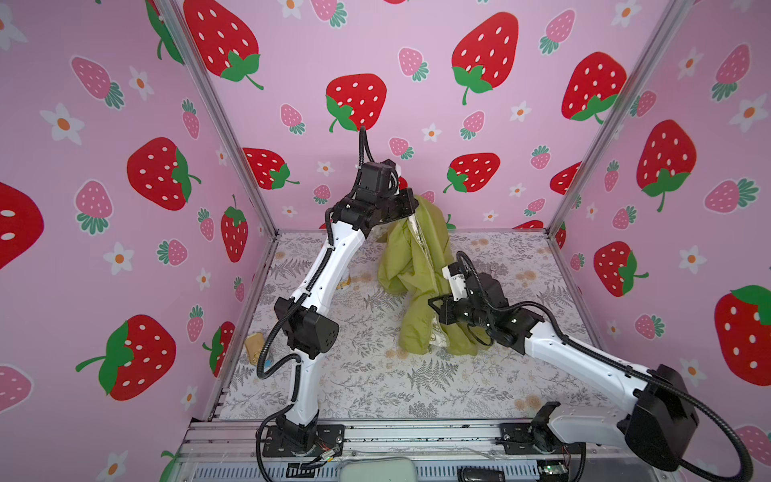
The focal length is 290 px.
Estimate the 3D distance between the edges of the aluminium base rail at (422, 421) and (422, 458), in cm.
8.4
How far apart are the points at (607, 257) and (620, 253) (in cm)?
6.7
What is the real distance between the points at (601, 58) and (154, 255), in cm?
125.4
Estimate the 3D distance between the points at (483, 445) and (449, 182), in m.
0.840
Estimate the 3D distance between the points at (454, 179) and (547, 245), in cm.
48.6
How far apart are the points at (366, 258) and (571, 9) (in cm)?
92.8
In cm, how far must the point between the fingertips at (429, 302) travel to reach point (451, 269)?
12.8
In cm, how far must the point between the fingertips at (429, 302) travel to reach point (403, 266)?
14.5
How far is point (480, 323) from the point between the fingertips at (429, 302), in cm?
17.9
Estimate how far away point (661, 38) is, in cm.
73.3
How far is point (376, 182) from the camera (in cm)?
61.0
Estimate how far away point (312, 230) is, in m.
1.256
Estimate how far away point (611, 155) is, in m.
0.946
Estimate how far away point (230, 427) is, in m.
0.792
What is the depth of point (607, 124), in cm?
91.2
